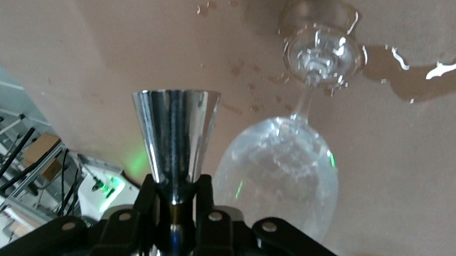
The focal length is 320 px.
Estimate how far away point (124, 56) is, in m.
0.436
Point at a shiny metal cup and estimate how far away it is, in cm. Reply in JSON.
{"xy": [175, 118], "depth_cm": 13.2}
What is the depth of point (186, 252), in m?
0.133
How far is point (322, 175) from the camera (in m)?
0.199
